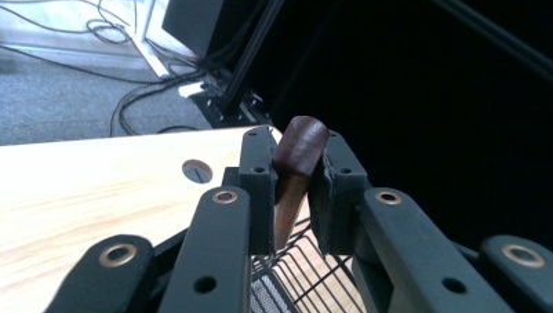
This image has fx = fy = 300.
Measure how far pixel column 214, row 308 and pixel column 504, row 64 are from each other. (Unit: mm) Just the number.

1167

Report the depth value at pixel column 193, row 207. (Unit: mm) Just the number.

407

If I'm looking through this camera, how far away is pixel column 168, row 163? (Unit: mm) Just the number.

441

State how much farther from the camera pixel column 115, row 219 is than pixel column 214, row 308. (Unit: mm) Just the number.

292

